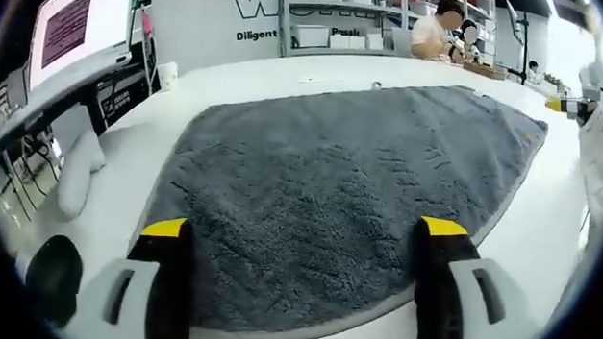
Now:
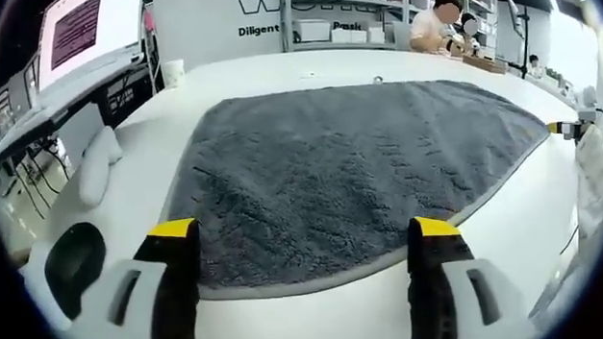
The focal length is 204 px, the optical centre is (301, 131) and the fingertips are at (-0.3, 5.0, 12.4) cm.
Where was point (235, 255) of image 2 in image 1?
[209, 293]
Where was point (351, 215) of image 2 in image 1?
[351, 248]
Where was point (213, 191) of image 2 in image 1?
[190, 213]
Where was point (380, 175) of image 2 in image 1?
[385, 196]
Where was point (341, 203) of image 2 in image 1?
[340, 232]
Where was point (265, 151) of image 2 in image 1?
[251, 165]
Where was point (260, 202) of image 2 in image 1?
[241, 231]
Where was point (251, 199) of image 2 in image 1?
[231, 227]
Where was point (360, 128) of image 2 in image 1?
[361, 139]
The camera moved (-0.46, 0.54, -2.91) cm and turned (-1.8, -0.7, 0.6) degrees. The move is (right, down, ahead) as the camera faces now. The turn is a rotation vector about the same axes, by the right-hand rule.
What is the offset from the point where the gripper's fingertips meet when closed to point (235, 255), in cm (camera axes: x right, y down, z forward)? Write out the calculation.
Match in image 1: (209, 293)
Lens distortion: too large to triangulate
Depth ≈ 10.5 cm
Right of the camera ≈ -4.2 cm
Down from the camera ≈ 7.7 cm
Offset = (right, down, depth) − fingertips = (-4.2, 7.7, 10.5) − (-0.3, 5.0, 12.4) = (-3.9, 2.7, -1.9) cm
Would closing now pinch that exact spot? no
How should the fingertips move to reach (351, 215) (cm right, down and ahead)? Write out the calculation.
Match in image 1: (351, 248)
Lens distortion: too large to triangulate
Depth ≈ 13.1 cm
Right of the camera ≈ 3.5 cm
Down from the camera ≈ 5.9 cm
Offset = (right, down, depth) − fingertips = (3.5, 5.9, 13.1) − (-0.3, 5.0, 12.4) = (3.8, 0.9, 0.7) cm
Would closing now pinch that exact spot? maybe
